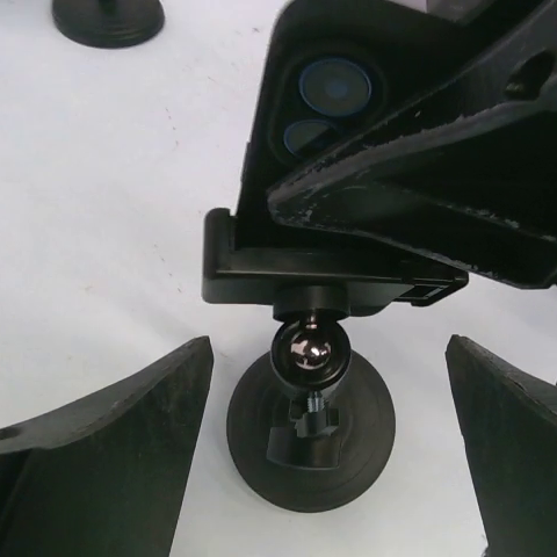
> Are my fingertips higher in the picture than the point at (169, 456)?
yes
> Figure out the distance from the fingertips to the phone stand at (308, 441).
roughly 4.8 cm
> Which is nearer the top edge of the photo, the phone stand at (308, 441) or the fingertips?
the fingertips
